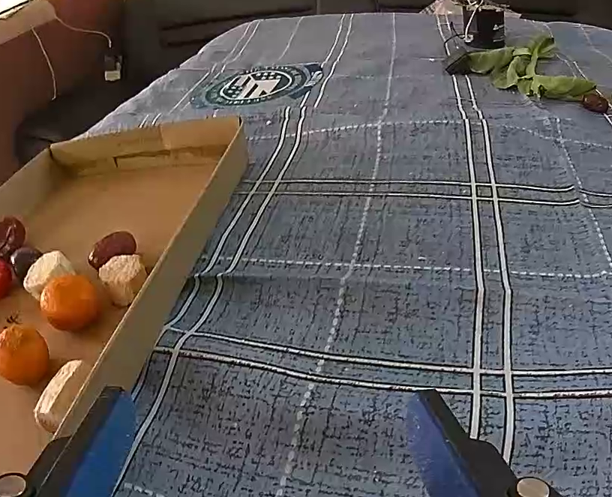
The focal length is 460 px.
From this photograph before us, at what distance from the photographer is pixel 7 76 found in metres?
1.26

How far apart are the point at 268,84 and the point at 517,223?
13.59 inches

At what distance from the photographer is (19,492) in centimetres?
6.2

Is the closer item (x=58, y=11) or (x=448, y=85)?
(x=448, y=85)

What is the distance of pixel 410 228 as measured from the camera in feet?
0.90

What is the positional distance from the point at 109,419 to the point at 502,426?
0.15 metres

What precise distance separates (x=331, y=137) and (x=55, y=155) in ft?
0.84

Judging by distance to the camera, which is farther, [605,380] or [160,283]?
[160,283]

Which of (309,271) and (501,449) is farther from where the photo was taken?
(309,271)

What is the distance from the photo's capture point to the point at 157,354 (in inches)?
8.48

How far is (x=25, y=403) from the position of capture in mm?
188

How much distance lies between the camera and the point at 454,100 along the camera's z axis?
0.41 metres

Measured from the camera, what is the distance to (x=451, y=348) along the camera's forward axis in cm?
20.4

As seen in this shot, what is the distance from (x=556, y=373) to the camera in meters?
0.18

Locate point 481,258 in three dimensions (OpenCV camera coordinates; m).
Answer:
(0.099, 0.005, 0.247)

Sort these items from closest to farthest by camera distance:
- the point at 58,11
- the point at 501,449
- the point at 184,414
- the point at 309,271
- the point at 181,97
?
the point at 501,449 < the point at 184,414 < the point at 309,271 < the point at 181,97 < the point at 58,11

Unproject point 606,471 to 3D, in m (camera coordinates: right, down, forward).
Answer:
(0.123, 0.086, 0.140)

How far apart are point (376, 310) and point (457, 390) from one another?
0.06 metres

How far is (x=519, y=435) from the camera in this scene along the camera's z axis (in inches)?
6.25

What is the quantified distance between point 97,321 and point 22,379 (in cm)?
5.5

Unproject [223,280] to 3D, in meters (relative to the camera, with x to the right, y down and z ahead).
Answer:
(-0.047, 0.018, 0.257)

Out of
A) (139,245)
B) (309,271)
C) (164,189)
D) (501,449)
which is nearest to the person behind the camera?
(501,449)

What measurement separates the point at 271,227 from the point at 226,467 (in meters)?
0.16
